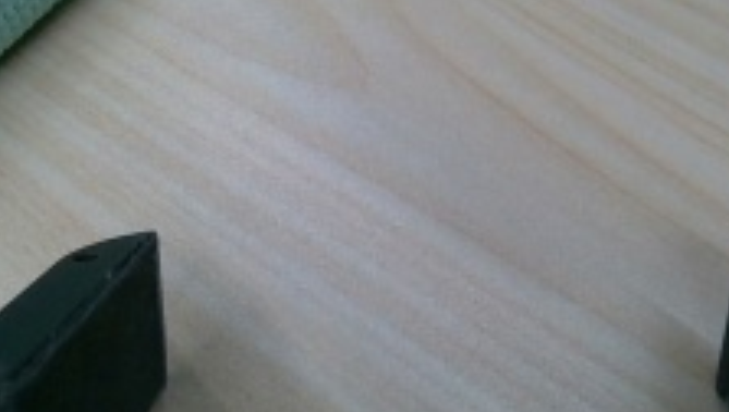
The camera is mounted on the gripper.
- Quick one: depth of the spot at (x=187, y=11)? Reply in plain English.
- The spot at (x=187, y=11) lies at roughly 5.5 inches from the camera.
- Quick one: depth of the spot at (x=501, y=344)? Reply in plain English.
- The spot at (x=501, y=344) lies at roughly 4.1 inches from the camera.
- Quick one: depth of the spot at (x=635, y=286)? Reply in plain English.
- The spot at (x=635, y=286) lies at roughly 4.3 inches from the camera.
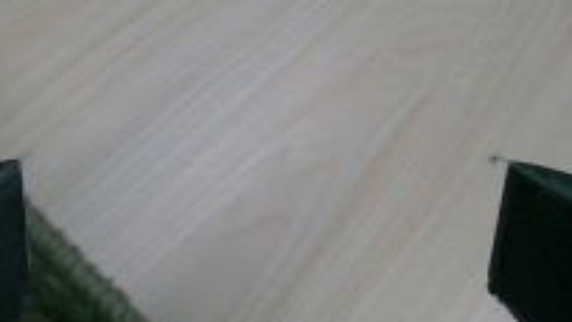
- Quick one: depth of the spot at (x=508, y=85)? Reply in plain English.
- The spot at (x=508, y=85) lies at roughly 13.4 inches from the camera.
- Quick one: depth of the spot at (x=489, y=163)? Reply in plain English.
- The spot at (x=489, y=163) lies at roughly 12.3 inches from the camera.
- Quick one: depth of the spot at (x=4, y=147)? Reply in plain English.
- The spot at (x=4, y=147) lies at roughly 10.7 inches from the camera.
